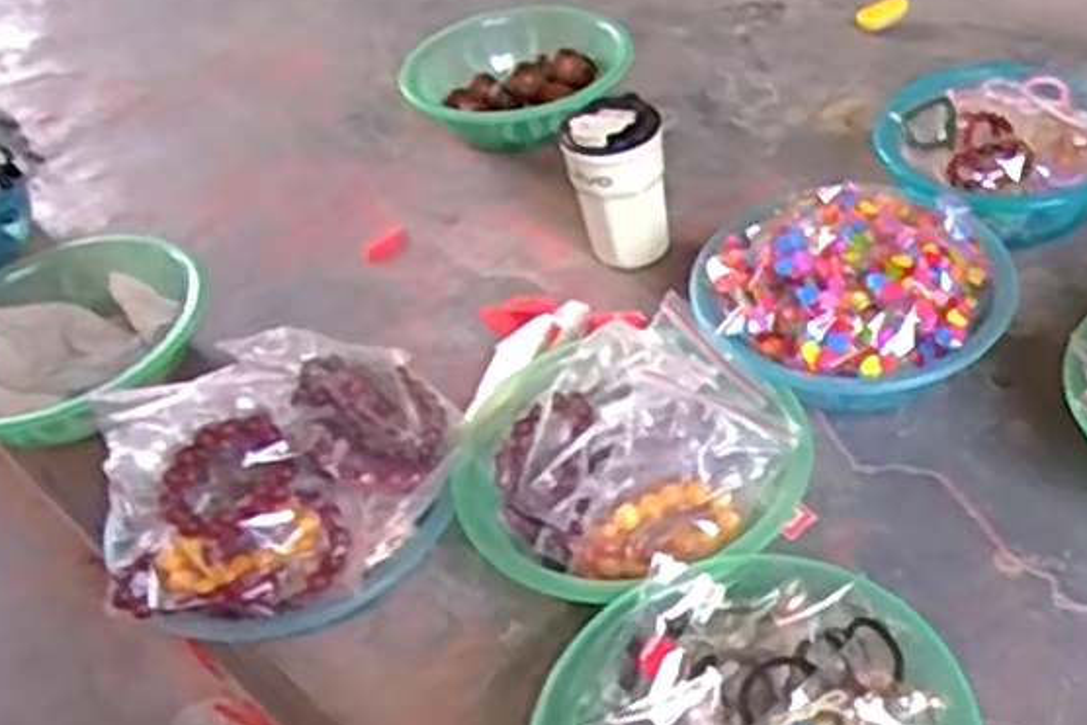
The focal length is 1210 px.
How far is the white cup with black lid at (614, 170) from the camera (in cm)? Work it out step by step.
Edge pixels: (599, 99), (651, 264)
True size ≈ 15.2 cm
Apparent size = sqrt((651 - 599)^2 + (264 - 99)^2) = 173 px
Distance from the camera = focal length * true size / apparent size = 1210 * 15.2 / 173 = 106.3 cm
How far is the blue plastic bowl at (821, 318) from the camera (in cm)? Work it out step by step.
Edge pixels: (687, 297), (1019, 297)
True size ≈ 25.6 cm
Apparent size = 1019 - 687 = 332 px
Distance from the camera = focal length * true size / apparent size = 1210 * 25.6 / 332 = 93.3 cm
